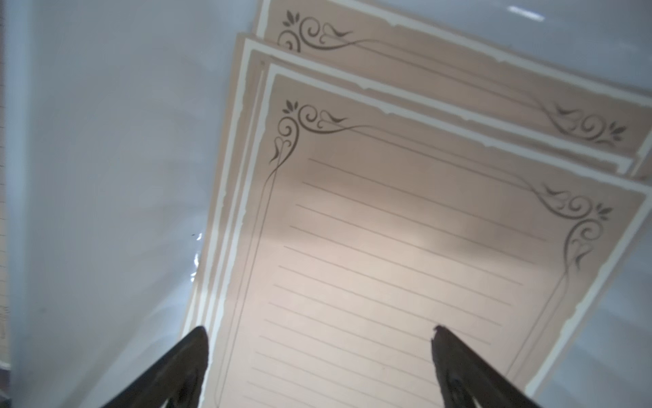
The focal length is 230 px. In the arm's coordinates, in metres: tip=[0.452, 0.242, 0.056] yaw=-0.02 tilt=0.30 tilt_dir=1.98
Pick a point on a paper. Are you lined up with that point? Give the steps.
Paper: pixel (517, 94)
Going straight down, the gripper lands at: (328, 286)
Offset right in the picture ≈ 0.082 m
Offset up in the picture ≈ 0.095 m
Picture right, in the arm's axes = (cos(yaw), sin(yaw)) = (cos(-0.02), sin(-0.02)) = (1.000, -0.020)
Picture up, in the arm's axes = (-sin(yaw), cos(yaw)) = (0.020, 1.000)
Move = offset right * picture right + offset up * picture up = 0.082 * (1.000, -0.020) + 0.095 * (0.020, 1.000) = (0.084, 0.093) m
Goal = tip + move = (0.452, 0.242) + (0.084, 0.093) = (0.536, 0.335) m
Distance to move = sqrt(0.084^2 + 0.093^2) = 0.125 m
Lined up (within 0.02 m)? 0.125 >= 0.02, so no
